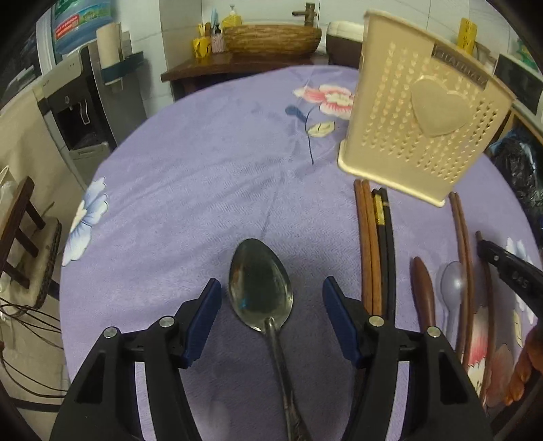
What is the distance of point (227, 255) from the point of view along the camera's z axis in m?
0.138

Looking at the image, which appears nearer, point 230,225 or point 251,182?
point 230,225

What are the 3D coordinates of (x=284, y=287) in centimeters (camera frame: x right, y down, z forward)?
(0.7, 3.5, 11.9)

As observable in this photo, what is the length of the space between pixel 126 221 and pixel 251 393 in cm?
16.5

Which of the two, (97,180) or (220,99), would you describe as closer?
(97,180)

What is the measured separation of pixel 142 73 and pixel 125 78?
122 millimetres

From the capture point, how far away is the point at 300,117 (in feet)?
0.809

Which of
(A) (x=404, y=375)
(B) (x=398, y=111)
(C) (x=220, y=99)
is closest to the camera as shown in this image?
(A) (x=404, y=375)

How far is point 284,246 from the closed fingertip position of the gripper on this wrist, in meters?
0.027

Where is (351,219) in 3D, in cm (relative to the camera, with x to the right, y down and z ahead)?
(6.4, -0.7, 15.9)

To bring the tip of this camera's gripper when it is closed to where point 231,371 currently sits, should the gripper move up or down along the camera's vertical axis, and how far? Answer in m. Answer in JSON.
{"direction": "down", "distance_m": 0.048}

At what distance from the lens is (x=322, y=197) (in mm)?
170

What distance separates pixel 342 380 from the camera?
95 mm

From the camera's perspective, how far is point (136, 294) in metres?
0.118

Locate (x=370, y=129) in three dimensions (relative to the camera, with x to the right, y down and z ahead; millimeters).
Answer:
(83, -83, 147)

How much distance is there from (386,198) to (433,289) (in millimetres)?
90

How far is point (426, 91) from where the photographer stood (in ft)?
0.312

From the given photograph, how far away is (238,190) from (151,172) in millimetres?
102

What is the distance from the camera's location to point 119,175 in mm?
185

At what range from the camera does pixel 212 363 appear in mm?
100

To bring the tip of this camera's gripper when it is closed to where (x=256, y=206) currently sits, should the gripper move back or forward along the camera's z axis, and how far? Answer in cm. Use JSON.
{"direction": "forward", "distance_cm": 3.2}

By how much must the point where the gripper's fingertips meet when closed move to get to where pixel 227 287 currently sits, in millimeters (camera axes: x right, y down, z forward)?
(-28, 3, -5)

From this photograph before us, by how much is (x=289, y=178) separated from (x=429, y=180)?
0.142 metres

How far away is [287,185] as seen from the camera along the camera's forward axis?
175 millimetres

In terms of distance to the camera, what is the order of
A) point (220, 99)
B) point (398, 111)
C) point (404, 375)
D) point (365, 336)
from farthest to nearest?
point (220, 99) > point (398, 111) > point (404, 375) > point (365, 336)

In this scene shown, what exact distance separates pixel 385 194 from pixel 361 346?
0.146 m

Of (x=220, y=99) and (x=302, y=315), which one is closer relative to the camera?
(x=302, y=315)
